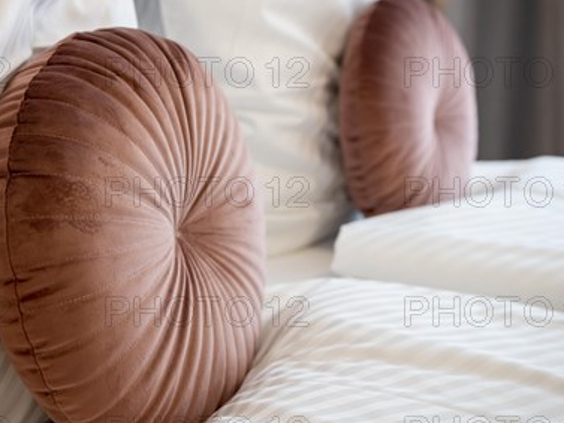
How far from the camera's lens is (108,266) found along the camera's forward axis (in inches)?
25.9

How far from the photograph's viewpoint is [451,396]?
698mm

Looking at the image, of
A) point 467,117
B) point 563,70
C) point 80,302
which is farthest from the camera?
point 563,70

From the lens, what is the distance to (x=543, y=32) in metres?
2.12

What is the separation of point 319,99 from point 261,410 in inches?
28.9

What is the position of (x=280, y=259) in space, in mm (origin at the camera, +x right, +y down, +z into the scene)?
(-2, 72, 1314)

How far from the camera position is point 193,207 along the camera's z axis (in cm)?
79

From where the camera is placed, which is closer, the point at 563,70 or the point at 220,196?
the point at 220,196

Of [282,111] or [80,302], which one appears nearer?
[80,302]

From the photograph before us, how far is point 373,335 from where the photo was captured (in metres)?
0.80

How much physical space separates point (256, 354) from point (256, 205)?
15 cm

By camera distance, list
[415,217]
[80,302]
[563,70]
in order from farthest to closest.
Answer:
[563,70] > [415,217] > [80,302]

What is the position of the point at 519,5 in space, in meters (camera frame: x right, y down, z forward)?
(0.57, -0.49, 2.13)

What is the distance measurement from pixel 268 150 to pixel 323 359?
533 millimetres

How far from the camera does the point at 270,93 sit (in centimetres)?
125

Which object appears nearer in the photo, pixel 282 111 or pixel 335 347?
pixel 335 347

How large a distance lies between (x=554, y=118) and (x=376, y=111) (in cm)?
99

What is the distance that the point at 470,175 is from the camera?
1.49m

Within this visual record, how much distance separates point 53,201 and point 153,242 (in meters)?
0.10

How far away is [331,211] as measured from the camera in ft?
4.58

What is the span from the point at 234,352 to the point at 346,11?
0.75 metres

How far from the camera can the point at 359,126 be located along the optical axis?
131 cm

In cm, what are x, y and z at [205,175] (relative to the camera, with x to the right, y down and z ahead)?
(-7, -3, 81)
